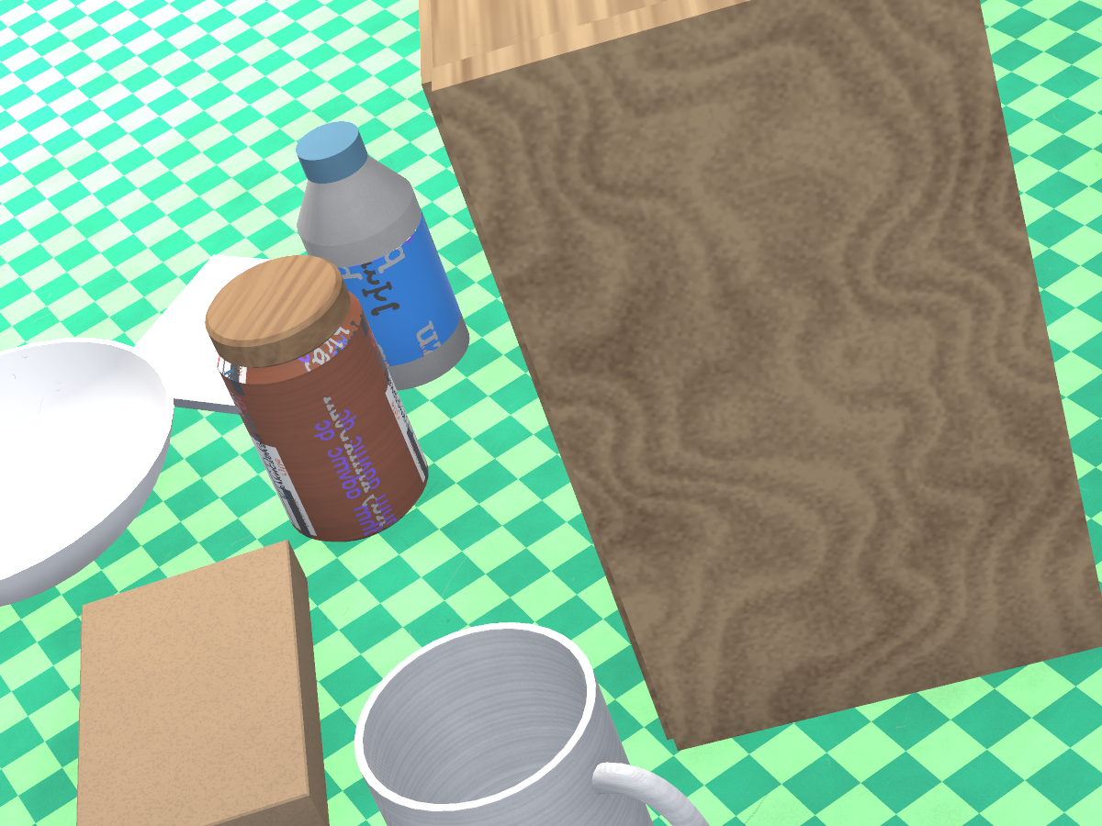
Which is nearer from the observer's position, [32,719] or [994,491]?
[994,491]

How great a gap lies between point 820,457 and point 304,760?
244mm

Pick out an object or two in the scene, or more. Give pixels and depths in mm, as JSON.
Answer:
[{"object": "jar", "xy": [317, 398], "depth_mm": 1020}]

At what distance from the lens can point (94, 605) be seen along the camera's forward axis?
1051 mm

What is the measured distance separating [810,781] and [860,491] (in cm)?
11.7

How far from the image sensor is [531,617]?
1.00 m

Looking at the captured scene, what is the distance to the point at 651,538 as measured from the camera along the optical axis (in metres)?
0.86

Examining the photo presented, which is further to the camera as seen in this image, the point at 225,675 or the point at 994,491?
the point at 225,675

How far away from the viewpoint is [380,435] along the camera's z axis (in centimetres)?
104.7

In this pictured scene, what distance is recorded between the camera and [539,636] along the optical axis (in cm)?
82.8

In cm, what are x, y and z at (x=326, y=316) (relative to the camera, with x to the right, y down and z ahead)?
(-9.3, -4.0, 101.0)

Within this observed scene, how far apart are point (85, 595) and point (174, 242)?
0.28 meters

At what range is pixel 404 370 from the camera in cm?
114.4

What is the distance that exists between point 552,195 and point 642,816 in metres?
0.22

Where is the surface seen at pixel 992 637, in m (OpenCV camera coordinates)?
(0.162, 0.083, 0.896)

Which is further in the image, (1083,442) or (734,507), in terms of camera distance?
(1083,442)

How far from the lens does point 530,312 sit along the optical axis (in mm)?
795

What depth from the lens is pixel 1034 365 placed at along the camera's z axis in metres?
0.82
